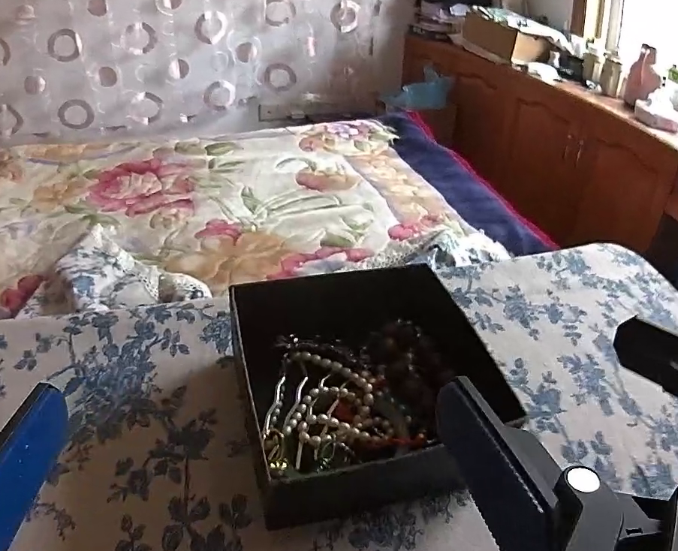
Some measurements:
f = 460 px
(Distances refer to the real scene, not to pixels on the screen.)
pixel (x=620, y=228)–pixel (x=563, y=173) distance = 29cm.
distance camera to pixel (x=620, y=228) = 127cm.
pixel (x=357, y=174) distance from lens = 118cm.
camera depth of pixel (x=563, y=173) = 145cm.
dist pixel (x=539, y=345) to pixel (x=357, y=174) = 91cm.
